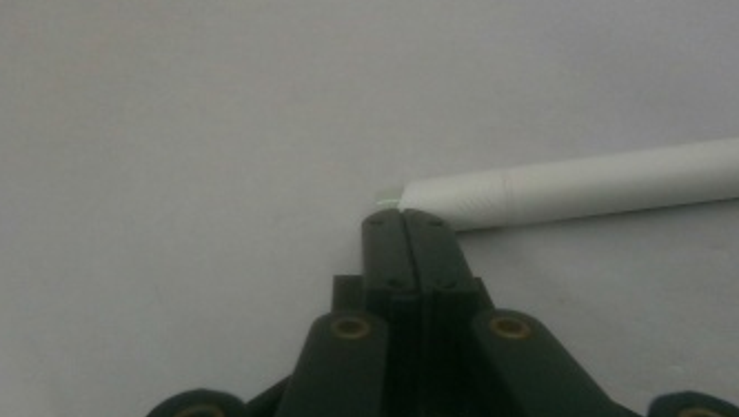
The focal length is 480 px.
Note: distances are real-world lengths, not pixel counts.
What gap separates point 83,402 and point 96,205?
0.053 metres

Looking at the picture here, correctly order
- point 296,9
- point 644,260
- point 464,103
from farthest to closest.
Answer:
1. point 296,9
2. point 464,103
3. point 644,260

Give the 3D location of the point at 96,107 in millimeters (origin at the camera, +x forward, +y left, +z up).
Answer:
(148, 85, 32)

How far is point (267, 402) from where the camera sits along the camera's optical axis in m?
0.064

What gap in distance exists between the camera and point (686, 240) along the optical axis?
10.7 cm

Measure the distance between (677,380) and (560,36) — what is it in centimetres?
8.9

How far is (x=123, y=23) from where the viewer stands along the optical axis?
0.528 feet

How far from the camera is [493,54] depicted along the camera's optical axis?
0.133 meters

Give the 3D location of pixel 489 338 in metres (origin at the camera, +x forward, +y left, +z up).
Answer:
(0.067, -0.017, -0.018)

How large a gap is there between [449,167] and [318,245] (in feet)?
0.125

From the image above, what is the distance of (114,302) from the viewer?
0.122m

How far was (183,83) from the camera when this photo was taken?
0.147 meters

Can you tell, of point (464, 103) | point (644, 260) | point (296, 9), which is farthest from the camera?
point (296, 9)

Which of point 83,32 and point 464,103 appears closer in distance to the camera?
point 464,103

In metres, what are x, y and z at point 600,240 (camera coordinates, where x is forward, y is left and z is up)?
(0.110, -0.052, -0.007)

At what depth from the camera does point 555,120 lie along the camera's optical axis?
0.123 metres

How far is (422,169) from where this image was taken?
0.123 metres

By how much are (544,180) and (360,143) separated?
48mm

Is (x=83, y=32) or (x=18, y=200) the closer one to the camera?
(x=18, y=200)

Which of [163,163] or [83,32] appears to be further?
[83,32]

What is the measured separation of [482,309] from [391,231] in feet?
0.074

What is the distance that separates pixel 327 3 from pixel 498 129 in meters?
0.068

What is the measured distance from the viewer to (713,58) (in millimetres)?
123
